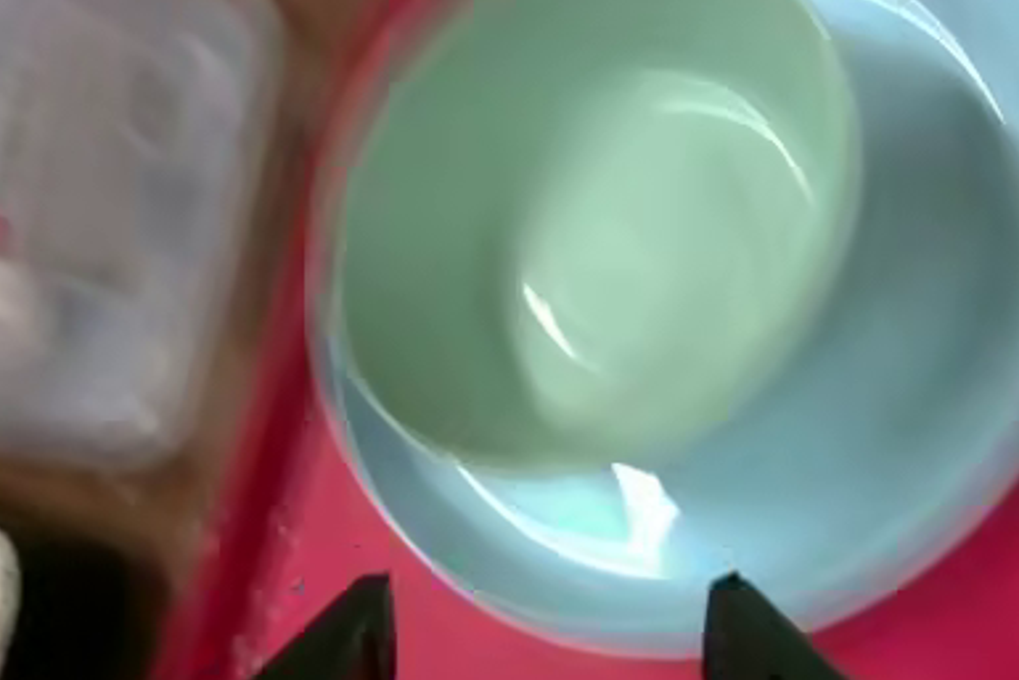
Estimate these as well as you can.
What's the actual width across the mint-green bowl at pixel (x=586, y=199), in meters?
0.125 m.
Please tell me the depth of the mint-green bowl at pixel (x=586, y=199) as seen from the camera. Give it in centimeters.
22.5 cm.
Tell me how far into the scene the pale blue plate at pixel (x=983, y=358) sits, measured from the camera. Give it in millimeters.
160 mm.
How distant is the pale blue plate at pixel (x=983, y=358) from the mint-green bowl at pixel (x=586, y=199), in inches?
4.1 in.
